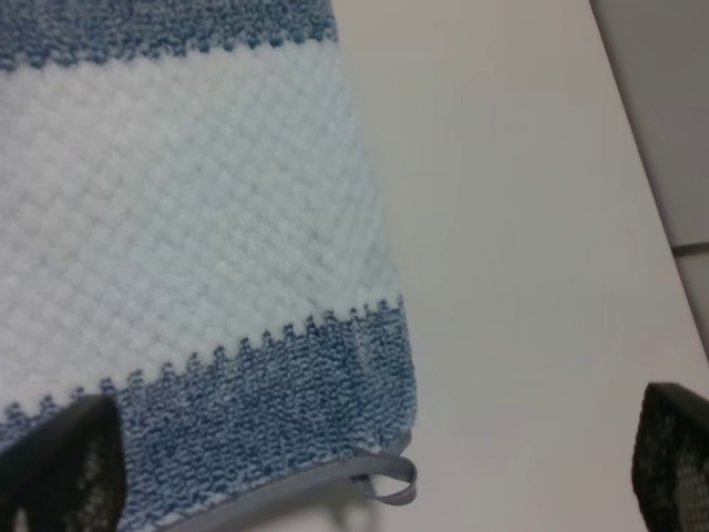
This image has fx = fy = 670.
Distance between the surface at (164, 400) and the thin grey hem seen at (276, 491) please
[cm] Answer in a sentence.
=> The straight-line distance between the surface at (164, 400) and the thin grey hem seen at (276, 491) is 4.6 centimetres.
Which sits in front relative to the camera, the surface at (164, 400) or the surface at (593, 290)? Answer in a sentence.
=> Out of the surface at (164, 400) and the surface at (593, 290), closest to the camera is the surface at (164, 400).
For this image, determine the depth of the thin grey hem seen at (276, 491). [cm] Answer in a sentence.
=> From where the picture was taken, the thin grey hem seen at (276, 491) is about 21.6 centimetres away.
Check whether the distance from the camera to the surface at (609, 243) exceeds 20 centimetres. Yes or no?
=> Yes.
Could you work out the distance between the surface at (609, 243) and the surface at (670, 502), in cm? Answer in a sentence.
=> The surface at (609, 243) and the surface at (670, 502) are 26.8 centimetres apart.
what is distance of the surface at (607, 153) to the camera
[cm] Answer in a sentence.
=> The distance from the camera to the surface at (607, 153) comes out to 35.8 centimetres.
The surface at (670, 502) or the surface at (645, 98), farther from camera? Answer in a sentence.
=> From the camera's viewpoint, the farther of the surface at (670, 502) and the surface at (645, 98) is the surface at (645, 98).
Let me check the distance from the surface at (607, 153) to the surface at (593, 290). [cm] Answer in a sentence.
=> Going straight from the surface at (607, 153) to the surface at (593, 290) covers 7.5 centimetres.
